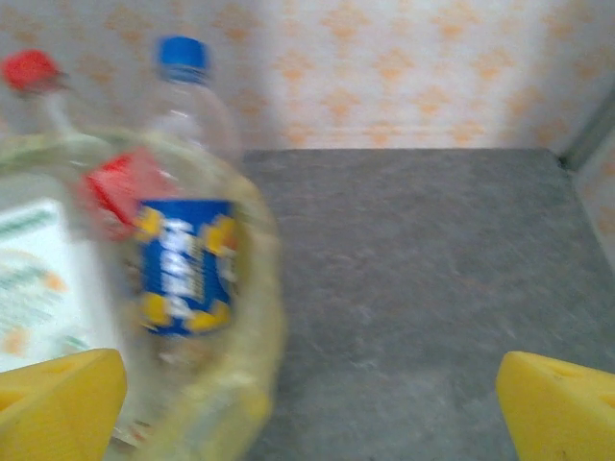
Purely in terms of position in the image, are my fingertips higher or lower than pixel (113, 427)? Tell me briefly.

The fingertips are higher in the image.

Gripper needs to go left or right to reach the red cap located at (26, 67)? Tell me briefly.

Going by the photo, left.

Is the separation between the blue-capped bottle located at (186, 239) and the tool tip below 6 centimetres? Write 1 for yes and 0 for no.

0

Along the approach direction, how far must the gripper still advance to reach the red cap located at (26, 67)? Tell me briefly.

Around 18.1 centimetres to go.

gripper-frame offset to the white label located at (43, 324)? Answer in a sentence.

In the end effector's own frame, reaching the white label located at (43, 324) takes a move of 12.0 centimetres left, 3.9 centimetres down and 6.2 centimetres forward.

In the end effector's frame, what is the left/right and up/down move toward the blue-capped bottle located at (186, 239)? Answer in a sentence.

It's 6.9 centimetres left and 2.5 centimetres down in the gripper's frame.

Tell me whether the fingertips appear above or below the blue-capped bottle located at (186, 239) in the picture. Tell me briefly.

The fingertips appear below the blue-capped bottle located at (186, 239) in the picture.

